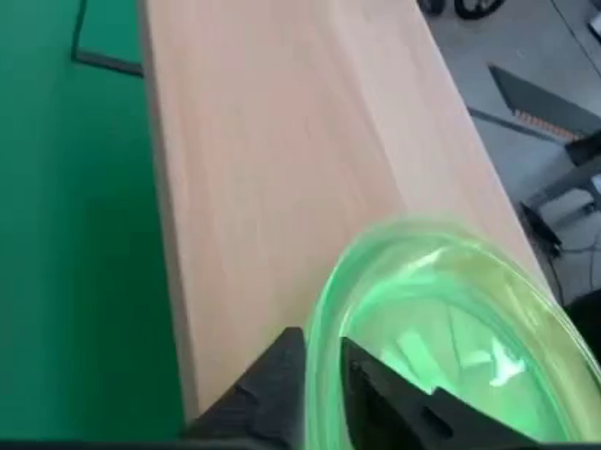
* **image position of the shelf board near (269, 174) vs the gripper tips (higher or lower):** higher
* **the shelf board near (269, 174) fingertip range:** 8 centimeters
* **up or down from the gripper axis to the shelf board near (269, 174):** up
